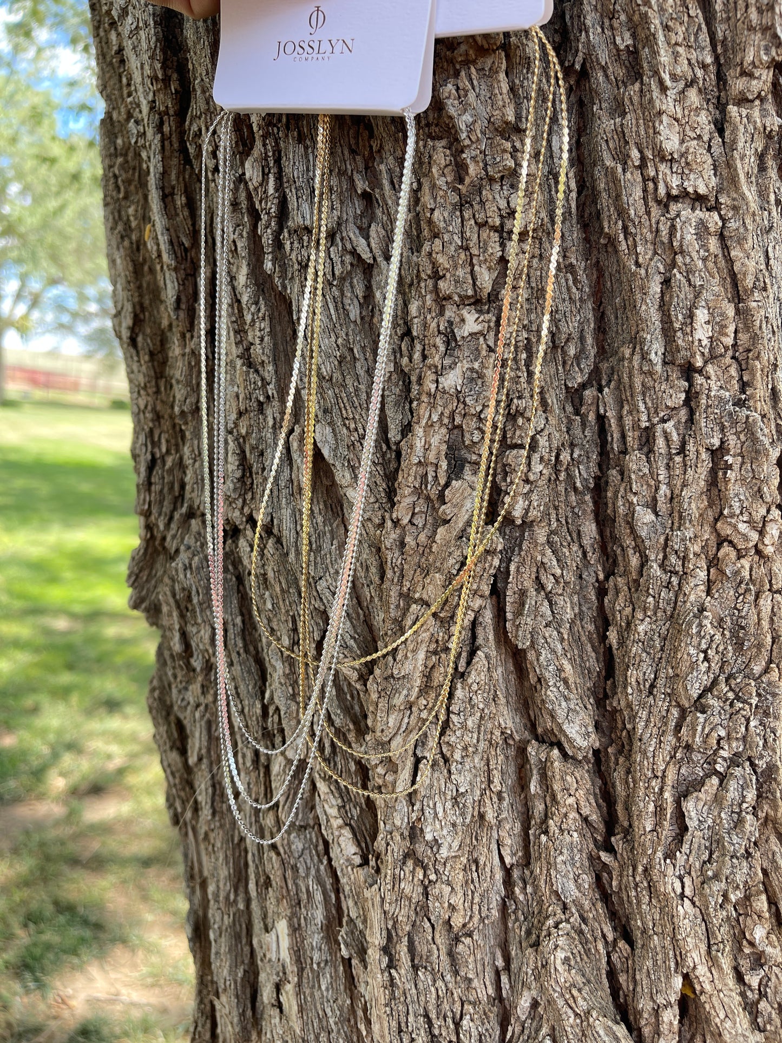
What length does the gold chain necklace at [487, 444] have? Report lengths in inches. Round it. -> About 8 in.
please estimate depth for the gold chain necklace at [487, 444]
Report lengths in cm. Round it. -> About 29 cm.
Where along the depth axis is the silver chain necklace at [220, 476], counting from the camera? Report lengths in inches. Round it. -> About 13 in.
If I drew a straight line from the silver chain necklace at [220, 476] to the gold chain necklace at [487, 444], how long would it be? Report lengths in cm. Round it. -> About 9 cm.
